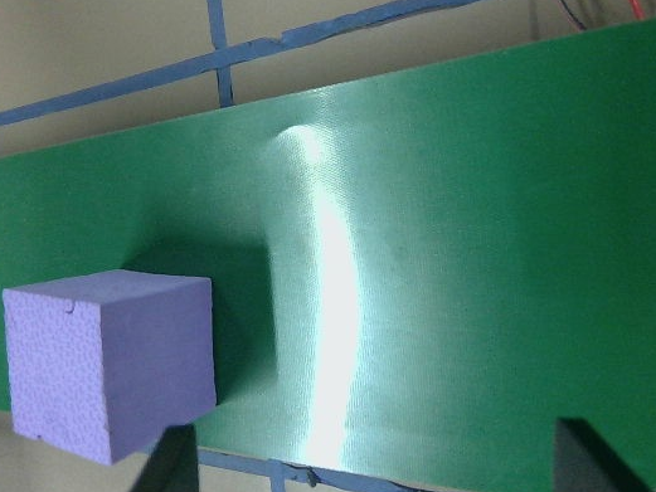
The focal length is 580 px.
What's nearer the camera in this picture, pixel [586, 475] or pixel [178, 423]? -> Pixel [586, 475] is nearer.
Check which of pixel [248, 263] and pixel [428, 318] is farther from the camera. -> Pixel [248, 263] is farther.
please estimate depth for pixel [395, 357] -> It's roughly 216 millimeters from the lens.
What's the distance between pixel [428, 318] and pixel [178, 423]? -> Just about 113 millimeters.
What distance separates pixel [606, 142] from the camera? -> 173 millimeters or so.
